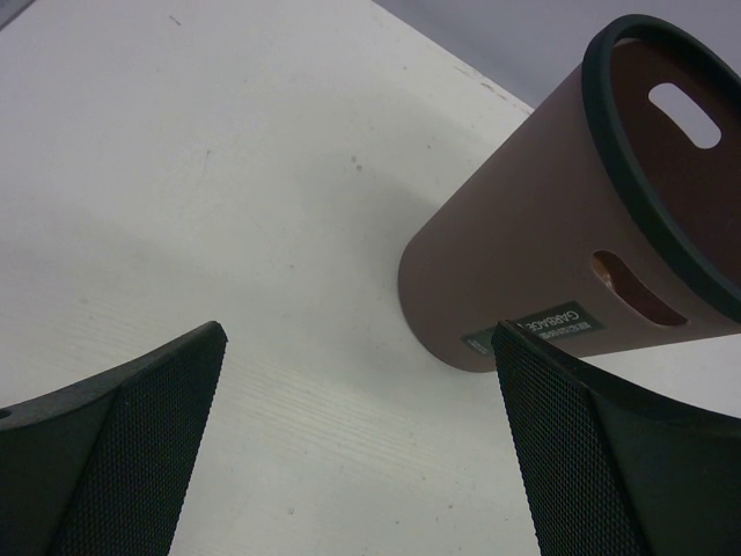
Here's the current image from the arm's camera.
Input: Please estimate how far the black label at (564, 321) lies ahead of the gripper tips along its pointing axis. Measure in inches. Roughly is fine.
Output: 3 in.
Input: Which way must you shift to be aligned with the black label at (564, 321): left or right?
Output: Right.
